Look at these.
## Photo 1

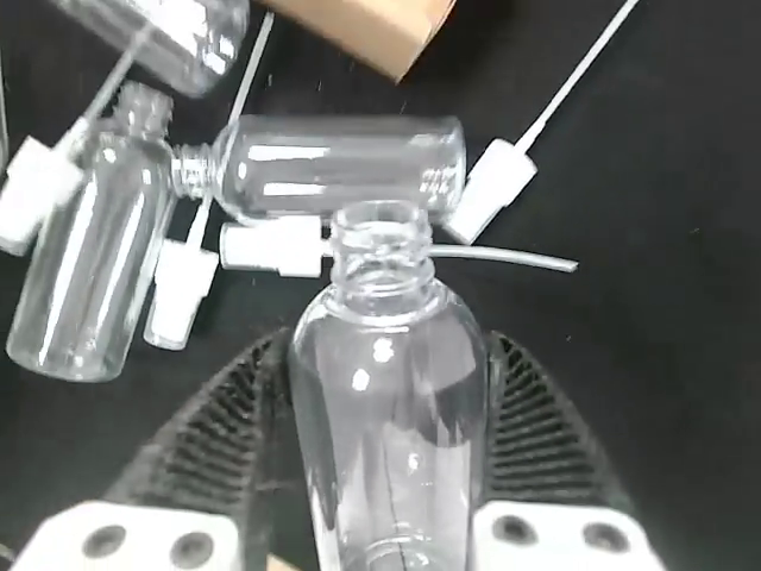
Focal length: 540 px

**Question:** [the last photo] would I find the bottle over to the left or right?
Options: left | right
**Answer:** left

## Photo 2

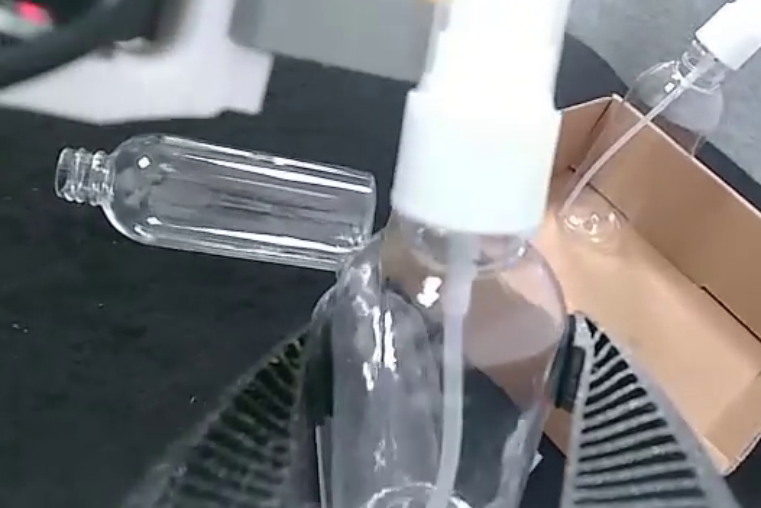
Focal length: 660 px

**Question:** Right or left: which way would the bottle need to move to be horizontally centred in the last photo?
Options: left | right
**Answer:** right

